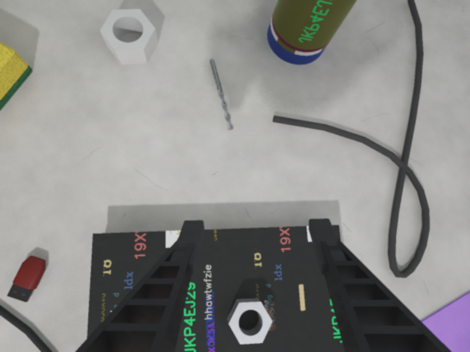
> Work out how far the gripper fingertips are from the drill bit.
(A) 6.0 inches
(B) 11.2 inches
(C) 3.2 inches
(A) 6.0 inches
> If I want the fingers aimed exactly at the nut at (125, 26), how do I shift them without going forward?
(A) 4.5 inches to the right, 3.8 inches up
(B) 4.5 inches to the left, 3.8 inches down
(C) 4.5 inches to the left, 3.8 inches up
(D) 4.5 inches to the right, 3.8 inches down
(C) 4.5 inches to the left, 3.8 inches up
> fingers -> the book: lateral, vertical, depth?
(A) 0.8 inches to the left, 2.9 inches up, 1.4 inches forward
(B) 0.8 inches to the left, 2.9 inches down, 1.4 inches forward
(B) 0.8 inches to the left, 2.9 inches down, 1.4 inches forward
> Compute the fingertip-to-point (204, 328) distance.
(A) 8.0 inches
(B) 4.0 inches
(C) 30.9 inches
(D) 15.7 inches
(B) 4.0 inches
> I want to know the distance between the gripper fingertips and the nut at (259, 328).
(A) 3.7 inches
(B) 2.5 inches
(A) 3.7 inches
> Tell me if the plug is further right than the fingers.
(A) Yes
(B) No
(B) No
